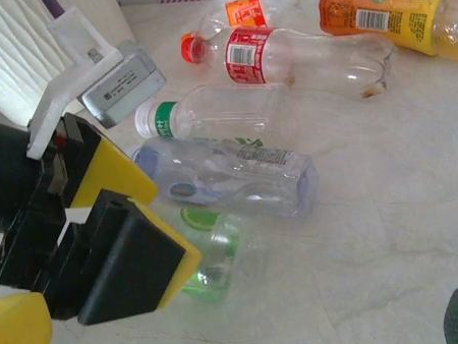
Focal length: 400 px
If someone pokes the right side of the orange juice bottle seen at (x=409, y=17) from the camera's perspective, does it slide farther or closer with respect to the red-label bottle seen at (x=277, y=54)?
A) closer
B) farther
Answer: A
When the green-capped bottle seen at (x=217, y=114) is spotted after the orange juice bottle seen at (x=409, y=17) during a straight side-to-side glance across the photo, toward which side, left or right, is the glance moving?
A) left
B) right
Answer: A
